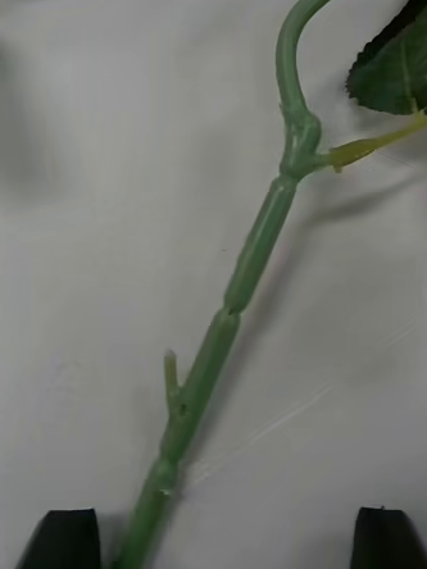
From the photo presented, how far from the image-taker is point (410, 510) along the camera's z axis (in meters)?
0.109

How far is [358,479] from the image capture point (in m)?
0.111

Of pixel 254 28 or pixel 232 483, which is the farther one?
pixel 254 28

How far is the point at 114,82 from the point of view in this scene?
0.133 m

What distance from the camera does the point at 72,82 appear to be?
5.27 inches

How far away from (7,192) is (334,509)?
109 mm

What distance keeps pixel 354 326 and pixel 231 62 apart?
77 mm

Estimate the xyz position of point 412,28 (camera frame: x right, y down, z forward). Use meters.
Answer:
(0.049, -0.063, 0.120)

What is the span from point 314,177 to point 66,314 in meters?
0.070

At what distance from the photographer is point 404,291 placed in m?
0.119

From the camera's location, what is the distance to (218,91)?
0.131 metres

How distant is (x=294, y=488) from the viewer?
0.111 meters

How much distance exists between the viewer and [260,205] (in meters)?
0.124

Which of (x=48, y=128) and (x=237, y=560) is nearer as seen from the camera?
(x=237, y=560)

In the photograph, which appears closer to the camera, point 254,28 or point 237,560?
point 237,560

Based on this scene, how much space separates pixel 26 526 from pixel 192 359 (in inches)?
2.03

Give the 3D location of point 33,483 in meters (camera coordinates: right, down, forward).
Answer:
(-0.040, 0.045, 0.114)

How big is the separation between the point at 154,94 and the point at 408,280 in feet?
0.264

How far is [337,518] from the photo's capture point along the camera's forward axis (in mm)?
109

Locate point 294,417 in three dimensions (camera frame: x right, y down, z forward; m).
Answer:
(0.018, 0.030, 0.114)

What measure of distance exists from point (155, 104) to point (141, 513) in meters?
0.100
